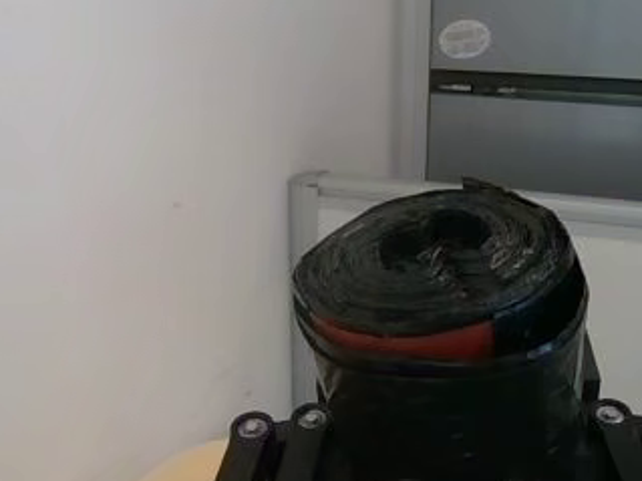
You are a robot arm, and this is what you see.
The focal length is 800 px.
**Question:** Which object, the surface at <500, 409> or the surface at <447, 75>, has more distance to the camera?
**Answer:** The surface at <447, 75>

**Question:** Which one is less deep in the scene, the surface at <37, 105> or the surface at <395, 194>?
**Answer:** The surface at <37, 105>

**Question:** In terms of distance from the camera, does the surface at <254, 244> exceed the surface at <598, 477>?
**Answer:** Yes

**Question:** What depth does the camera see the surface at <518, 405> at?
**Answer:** 4.8 in

